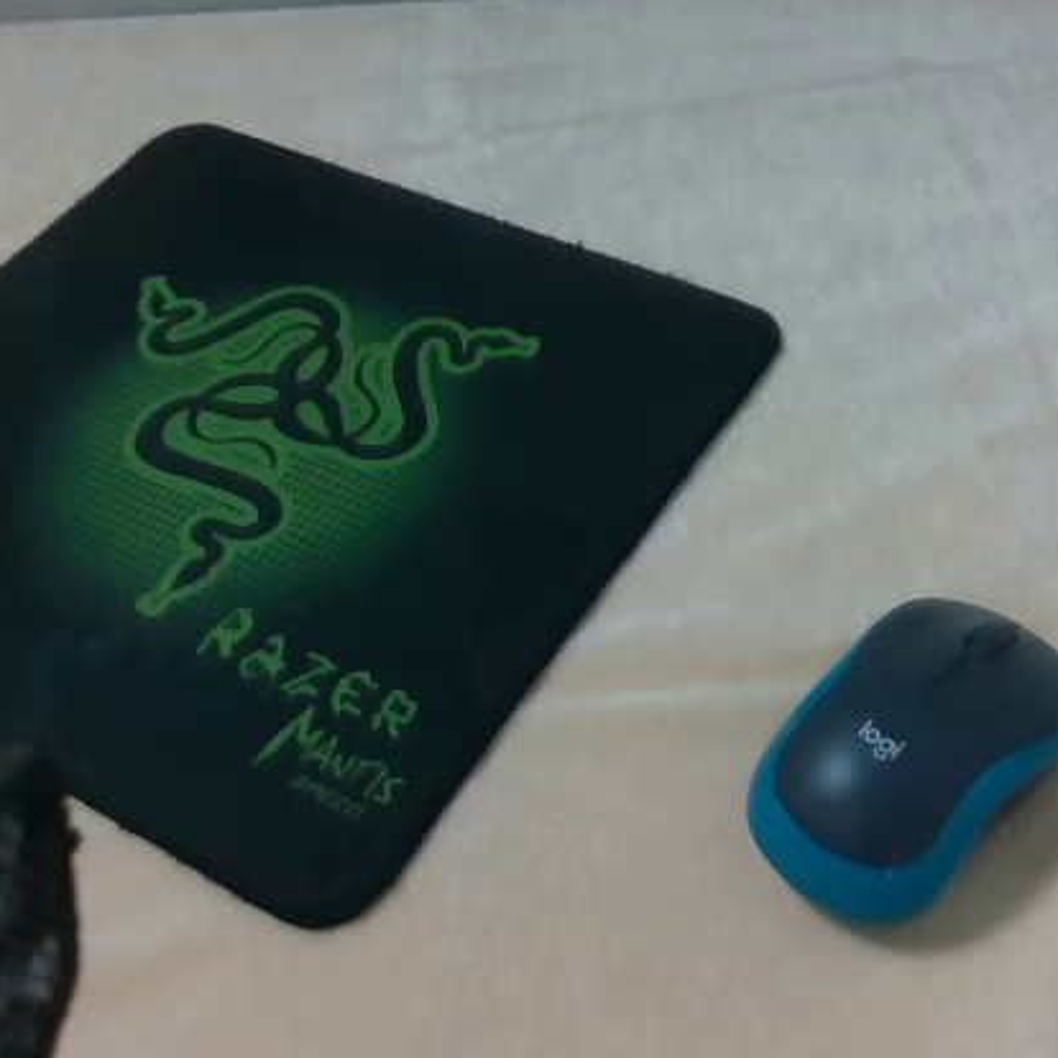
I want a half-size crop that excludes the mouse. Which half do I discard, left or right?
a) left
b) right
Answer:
b
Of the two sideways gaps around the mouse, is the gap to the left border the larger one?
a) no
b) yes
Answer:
b
